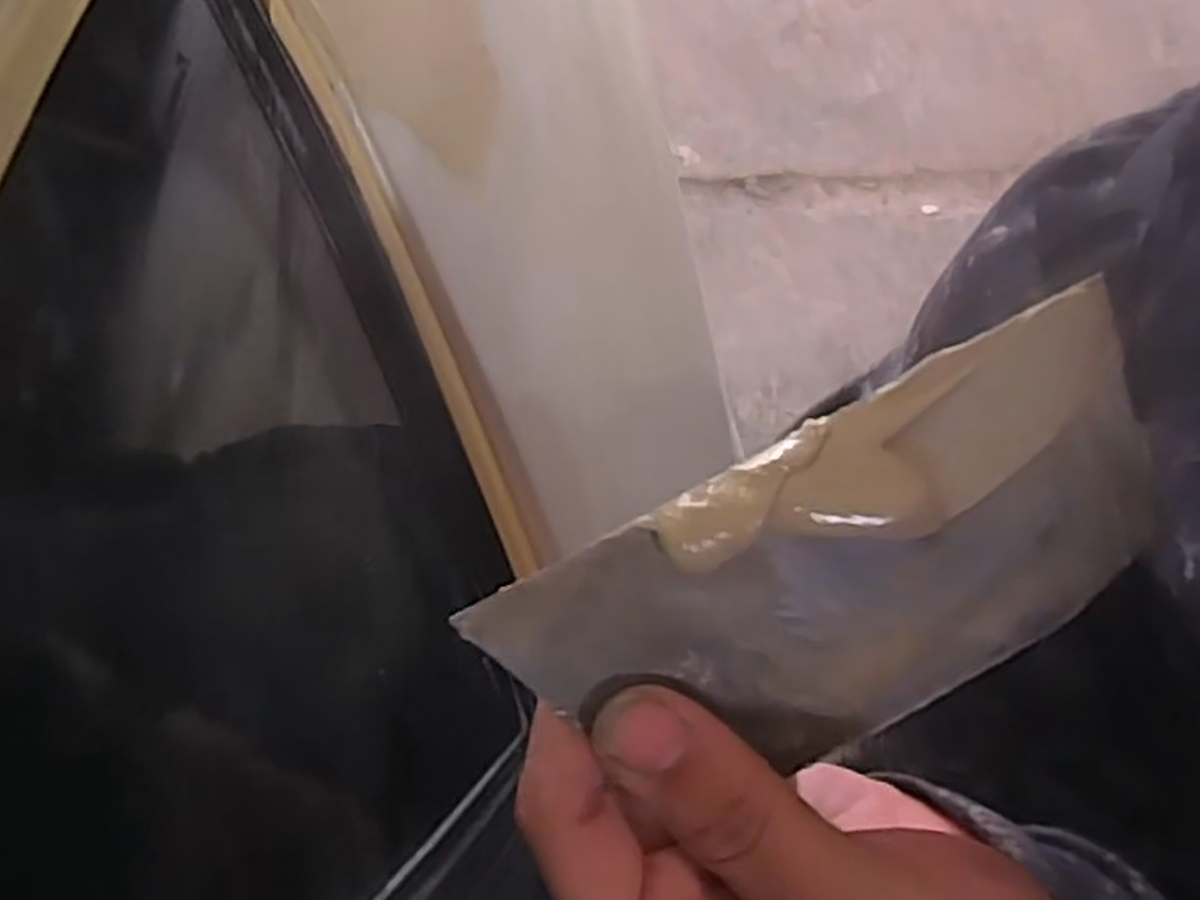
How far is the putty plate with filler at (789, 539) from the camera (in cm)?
20.0
